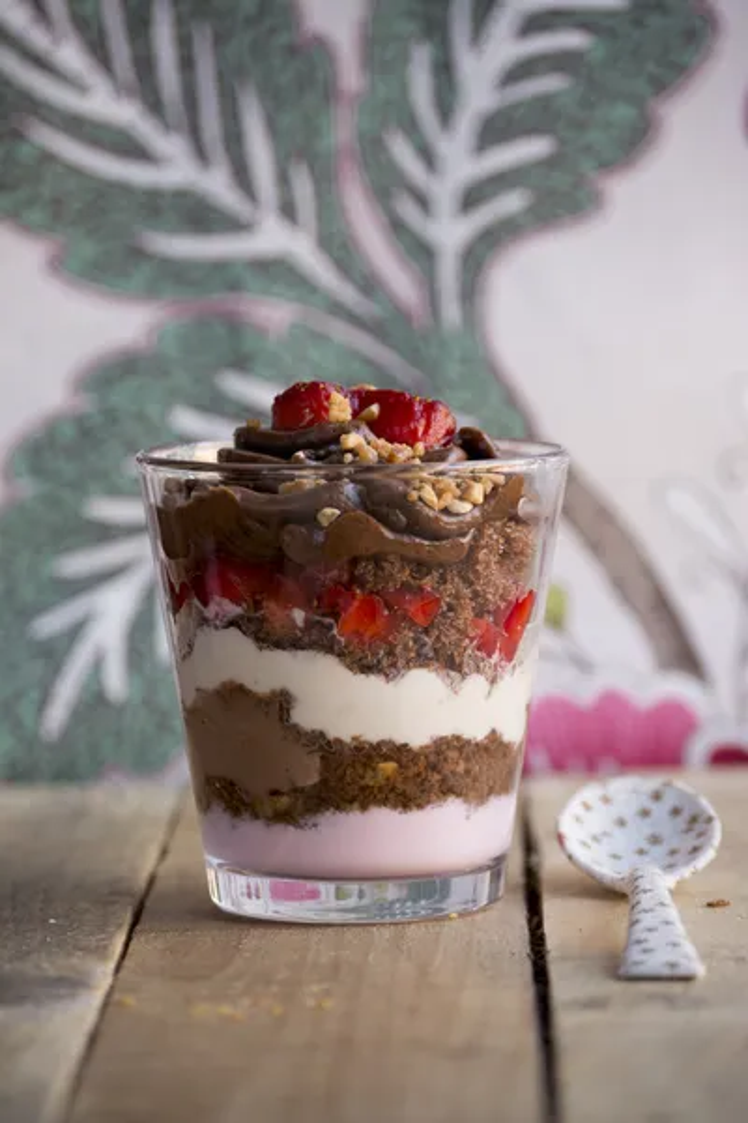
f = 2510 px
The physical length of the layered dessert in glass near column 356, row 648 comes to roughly 103 millimetres.
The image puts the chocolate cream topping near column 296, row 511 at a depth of 477 millimetres.
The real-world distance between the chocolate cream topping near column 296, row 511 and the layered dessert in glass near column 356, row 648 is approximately 29 millimetres.
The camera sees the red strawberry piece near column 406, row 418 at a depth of 507 millimetres.
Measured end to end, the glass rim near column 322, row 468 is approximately 87 millimetres.
